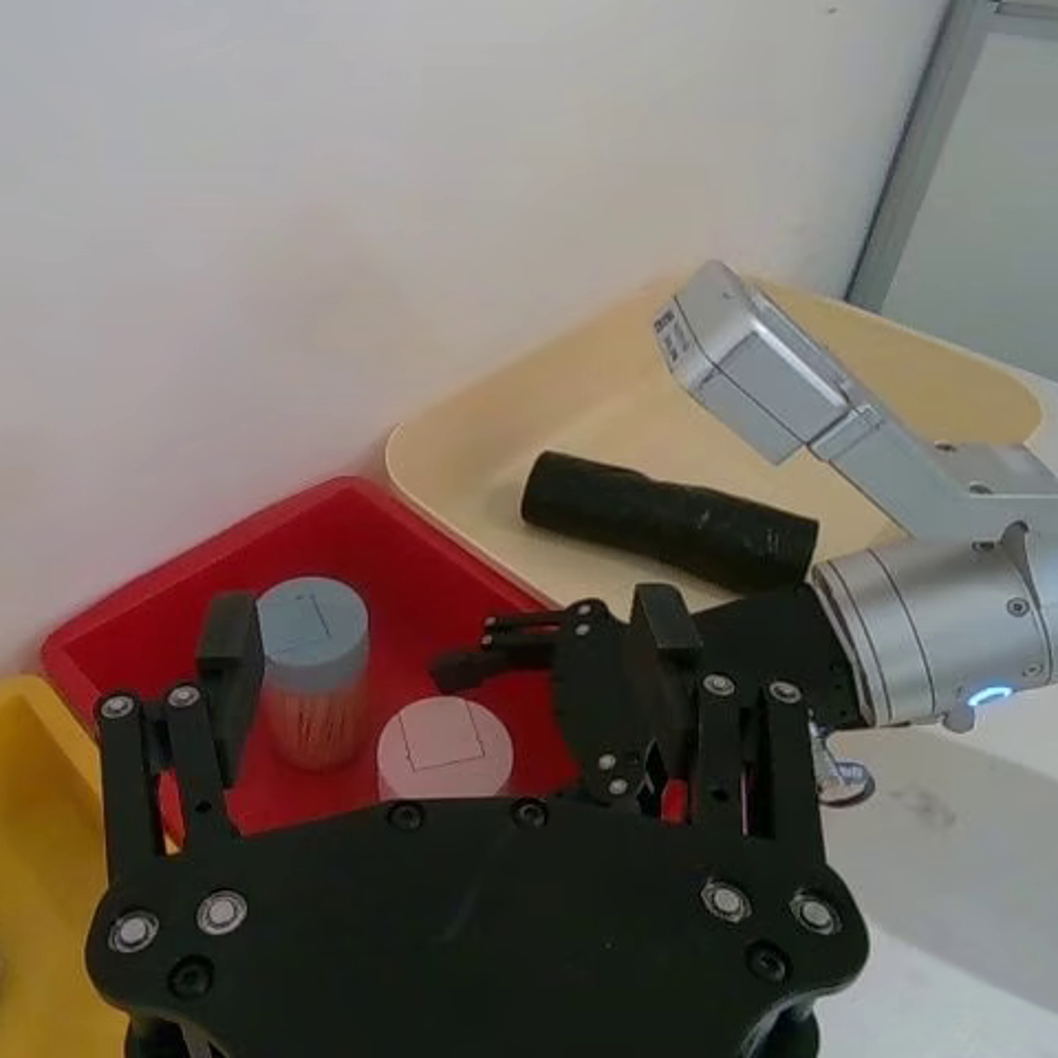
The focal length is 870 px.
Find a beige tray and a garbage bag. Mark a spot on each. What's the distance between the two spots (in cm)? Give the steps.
Beige tray: pixel (468, 441), depth: about 53.3 cm
Garbage bag: pixel (666, 508), depth: about 50.2 cm
Difference in the image plane: about 12.0 cm
Depth difference = 53.3 - 50.2 = 3.1 cm
Total distance = sqrt(difference in the image plane^2 + depth difference^2) = sqrt(12.0^2 + 3.1^2) = 12.4 cm
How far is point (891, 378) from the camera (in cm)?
59.8
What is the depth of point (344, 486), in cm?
45.6
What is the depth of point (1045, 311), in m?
0.82
